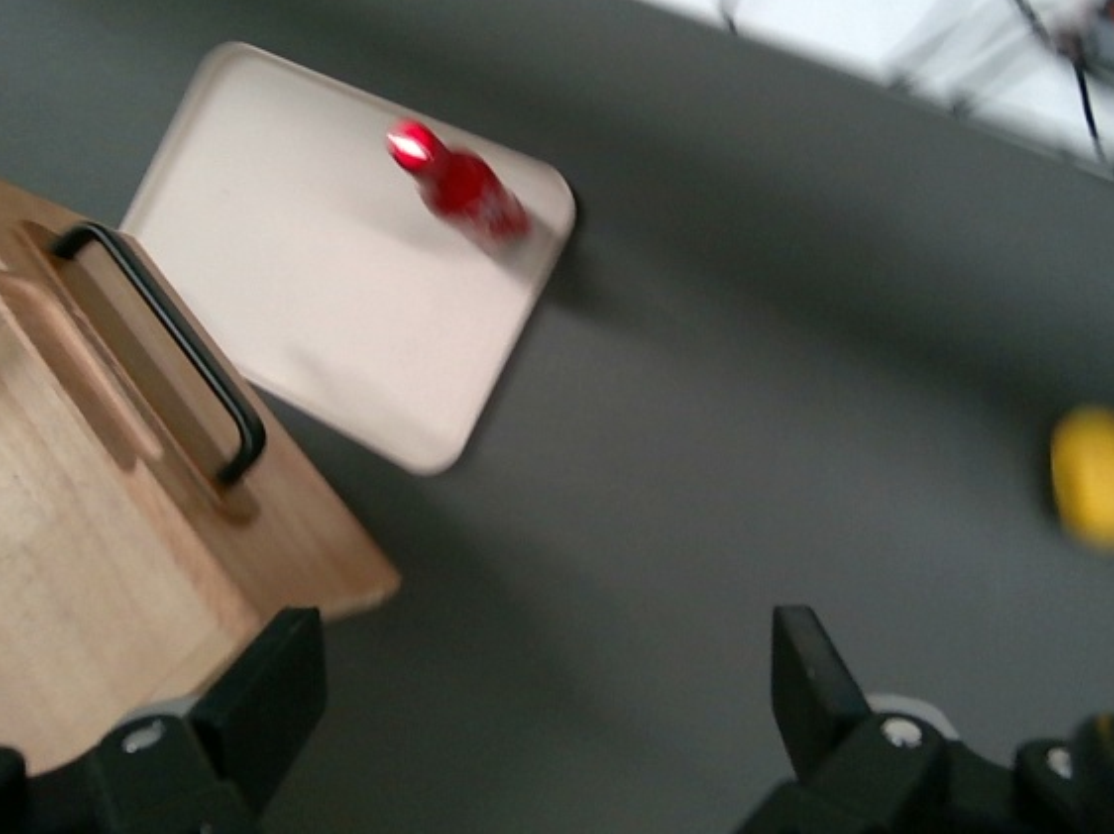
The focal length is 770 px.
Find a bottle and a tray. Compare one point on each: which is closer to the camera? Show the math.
Bottle: pixel (456, 181), depth ≈ 49.7 cm
Tray: pixel (322, 270), depth ≈ 65.8 cm
Compare the depths: 49.7 < 65.8
Closer to the camera: bottle
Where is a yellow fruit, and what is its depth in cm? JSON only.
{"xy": [1099, 474], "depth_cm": 50.6}
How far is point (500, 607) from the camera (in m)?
0.60
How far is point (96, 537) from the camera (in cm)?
38.7
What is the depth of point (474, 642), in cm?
60.3
